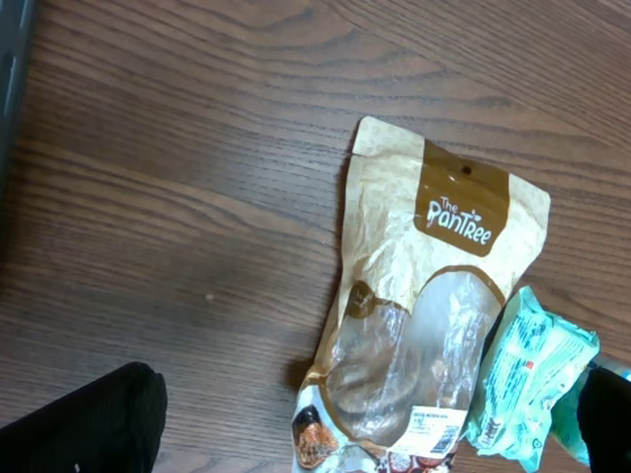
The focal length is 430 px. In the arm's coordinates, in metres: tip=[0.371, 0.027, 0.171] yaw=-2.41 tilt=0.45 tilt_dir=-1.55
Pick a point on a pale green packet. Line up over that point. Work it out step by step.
Pale green packet: pixel (540, 352)
Spot straight below the gripper: (276, 258)
Error right in the image ≈ 0.175 m
Error up in the image ≈ -0.068 m
Image right, in the arm's axes = (cos(yaw), sin(yaw)) = (cos(-2.41), sin(-2.41)) = (-0.744, -0.668)
Image up, in the arm's axes = (-sin(yaw), cos(yaw)) = (0.668, -0.744)
Move = error right · image right + error up · image up = 0.175 · (-0.744, -0.668) + (-0.068) · (0.668, -0.744) = (-0.176, -0.066) m
Target = tip + move = (0.371, 0.027) + (-0.176, -0.066) = (0.195, -0.039) m
Distance to move = √((-0.176)² + (-0.066)²) = 0.188 m
Lined up already (within 0.02 m)? 0.188 ≥ 0.02, so no
